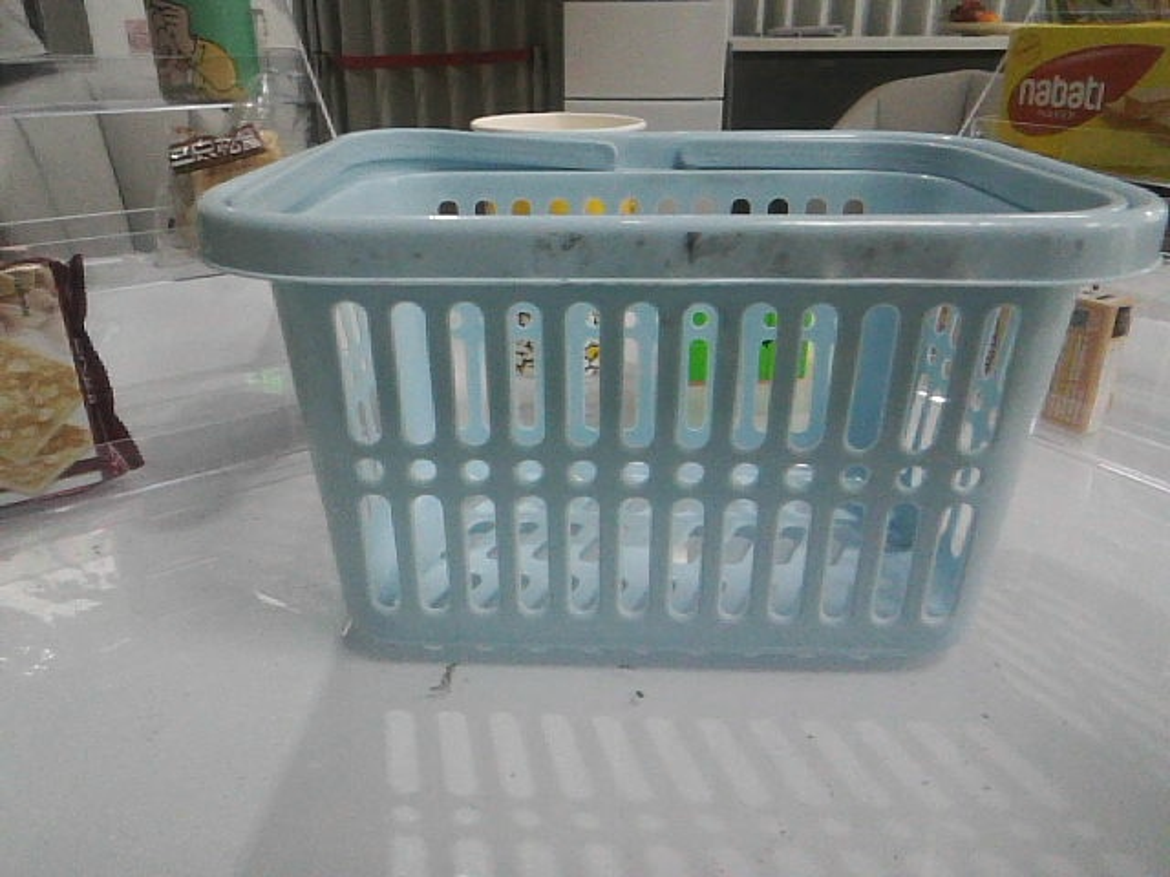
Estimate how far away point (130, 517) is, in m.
0.472
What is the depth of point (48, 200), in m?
1.475
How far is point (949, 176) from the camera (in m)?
0.429
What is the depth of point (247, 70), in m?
0.606
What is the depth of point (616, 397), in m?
0.305
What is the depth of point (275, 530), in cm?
46.0
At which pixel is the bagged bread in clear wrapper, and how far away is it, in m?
(202, 158), 0.544 m
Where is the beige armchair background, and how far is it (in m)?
(953, 103), 1.630 m
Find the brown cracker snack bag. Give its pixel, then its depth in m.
(61, 422), 0.471 m
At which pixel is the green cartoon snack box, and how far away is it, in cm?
(203, 52), 58.6 cm
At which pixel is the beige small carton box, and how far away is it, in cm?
(1105, 316), 52.2 cm
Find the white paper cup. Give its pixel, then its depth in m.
(549, 121), 0.681 m
